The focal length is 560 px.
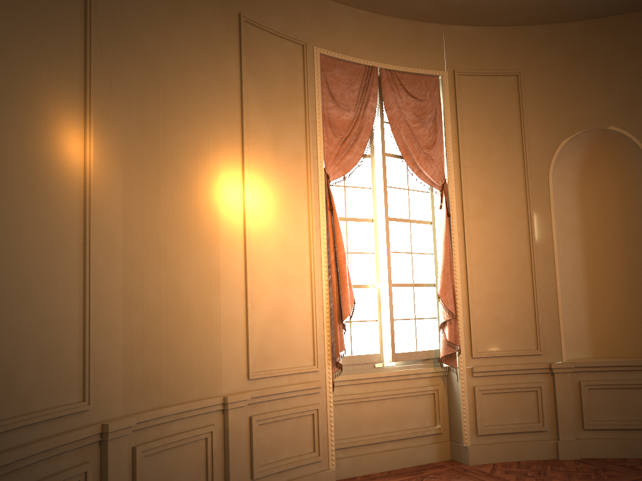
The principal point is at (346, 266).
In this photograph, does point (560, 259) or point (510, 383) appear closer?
point (510, 383)

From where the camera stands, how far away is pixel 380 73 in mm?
5243

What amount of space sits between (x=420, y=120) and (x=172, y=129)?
253 cm

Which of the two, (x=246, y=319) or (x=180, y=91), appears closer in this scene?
(x=180, y=91)

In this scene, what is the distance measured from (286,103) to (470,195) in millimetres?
1991

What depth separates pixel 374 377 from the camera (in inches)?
198

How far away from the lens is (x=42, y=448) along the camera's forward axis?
8.18 feet

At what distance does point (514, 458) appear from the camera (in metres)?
5.16

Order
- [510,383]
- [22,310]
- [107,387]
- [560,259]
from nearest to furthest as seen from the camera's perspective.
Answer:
[22,310], [107,387], [510,383], [560,259]

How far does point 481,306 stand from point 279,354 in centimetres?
208

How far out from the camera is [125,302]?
126 inches

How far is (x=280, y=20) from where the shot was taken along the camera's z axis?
465cm

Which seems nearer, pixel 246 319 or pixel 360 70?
pixel 246 319

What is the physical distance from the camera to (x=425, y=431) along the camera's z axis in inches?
206

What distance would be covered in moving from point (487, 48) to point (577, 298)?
270 cm

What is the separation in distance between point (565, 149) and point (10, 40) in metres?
4.89

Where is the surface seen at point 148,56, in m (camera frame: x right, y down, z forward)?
(-1.26, -1.33, 3.52)

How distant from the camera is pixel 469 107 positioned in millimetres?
5486

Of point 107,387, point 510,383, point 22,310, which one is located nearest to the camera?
point 22,310

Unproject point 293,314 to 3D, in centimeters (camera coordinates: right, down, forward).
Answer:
(-42, 39, 444)

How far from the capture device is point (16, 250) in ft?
8.10

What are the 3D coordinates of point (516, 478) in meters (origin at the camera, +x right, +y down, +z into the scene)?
(1.42, 1.77, 4.64)

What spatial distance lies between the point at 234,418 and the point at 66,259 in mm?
1652
